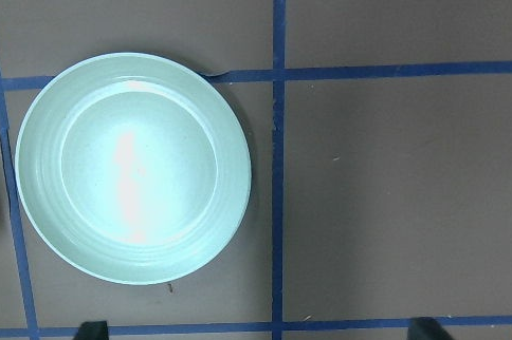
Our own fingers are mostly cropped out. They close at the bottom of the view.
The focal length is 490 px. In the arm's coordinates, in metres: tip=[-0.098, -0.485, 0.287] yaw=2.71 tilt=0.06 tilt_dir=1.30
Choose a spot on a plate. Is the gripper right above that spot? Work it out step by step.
Plate: at (132, 163)
Where the gripper would land: (239, 172)
Offset right in the image ≈ -0.092 m
Offset up in the image ≈ 0.007 m
Image right, in the arm's axes = (cos(yaw), sin(yaw)) = (cos(2.71), sin(2.71)) = (-0.908, 0.418)
Image up, in the arm's axes = (-sin(yaw), cos(yaw)) = (-0.418, -0.908)
Move = offset right × image right + offset up × image up = -0.092 × (-0.908, 0.418) + 0.007 × (-0.418, -0.908) = (0.081, -0.045) m
Target = tip + move = (-0.098, -0.485) + (0.081, -0.045) = (-0.017, -0.530) m
Length of the move = √(0.081² + (-0.045)²) = 0.093 m
Lined up (within 0.02 m)? 0.093 ≥ 0.02, so no
